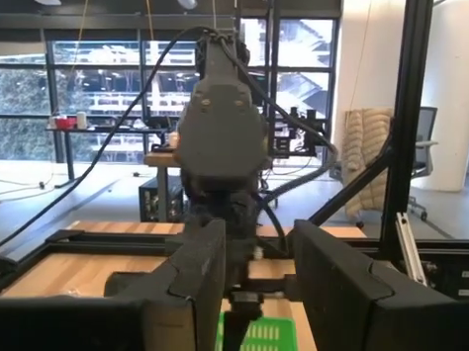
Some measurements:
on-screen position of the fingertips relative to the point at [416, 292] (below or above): Above.
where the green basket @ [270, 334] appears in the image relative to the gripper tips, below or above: Below.
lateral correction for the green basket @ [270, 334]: Right.
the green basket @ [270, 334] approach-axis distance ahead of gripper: 0.21 m.
